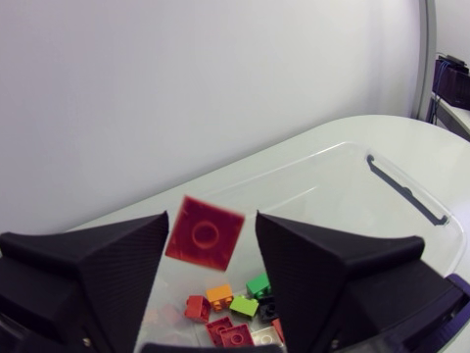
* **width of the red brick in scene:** 3.0 centimeters
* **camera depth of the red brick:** 9.9 centimeters
